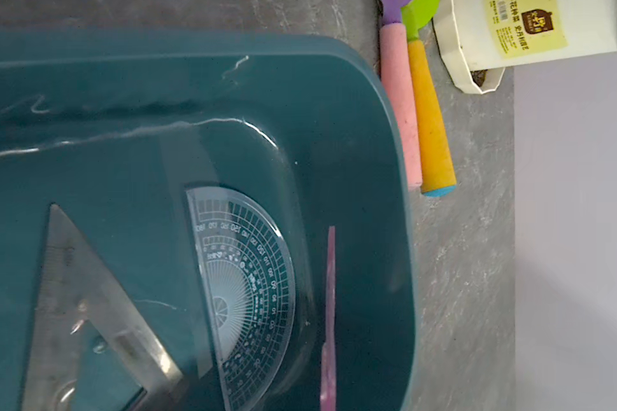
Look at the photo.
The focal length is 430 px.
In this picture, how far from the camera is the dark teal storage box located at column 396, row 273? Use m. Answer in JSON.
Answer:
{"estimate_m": 0.205}
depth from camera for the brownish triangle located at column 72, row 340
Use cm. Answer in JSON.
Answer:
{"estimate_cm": 14.3}
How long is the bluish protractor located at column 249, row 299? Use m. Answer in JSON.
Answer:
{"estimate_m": 0.096}
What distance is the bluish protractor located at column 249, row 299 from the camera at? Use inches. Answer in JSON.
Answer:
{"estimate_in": 8.0}
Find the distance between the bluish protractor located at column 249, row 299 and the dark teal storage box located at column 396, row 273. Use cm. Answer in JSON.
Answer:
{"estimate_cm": 7.1}
